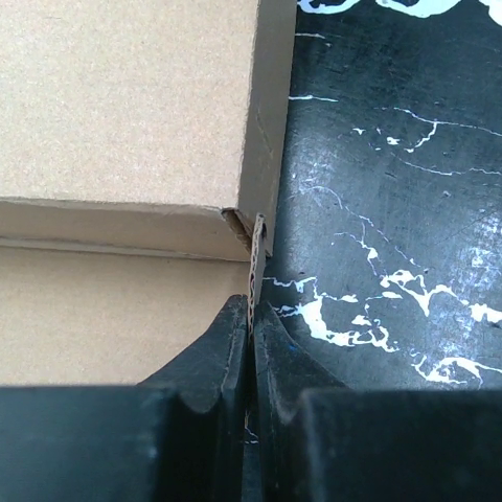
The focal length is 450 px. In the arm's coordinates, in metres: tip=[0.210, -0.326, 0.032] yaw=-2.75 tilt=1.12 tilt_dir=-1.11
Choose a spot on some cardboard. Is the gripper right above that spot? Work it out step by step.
Cardboard: pixel (58, 124)
Going straight down, the gripper lands at: (257, 313)
Offset right in the picture ≈ -0.045 m
Offset up in the picture ≈ 0.045 m
Picture right, in the arm's axes = (cos(yaw), sin(yaw)) = (cos(-2.75), sin(-2.75)) = (-0.924, -0.382)
Picture up, in the arm's axes = (-sin(yaw), cos(yaw)) = (0.382, -0.924)
Move = offset right * picture right + offset up * picture up = -0.045 * (-0.924, -0.382) + 0.045 * (0.382, -0.924) = (0.059, -0.024) m
New position = tip + move = (0.210, -0.326) + (0.059, -0.024) = (0.269, -0.350) m
Length of the move = sqrt(0.059^2 + (-0.024)^2) = 0.064 m
Lined up (within 0.02 m)? 0.064 >= 0.02, so no
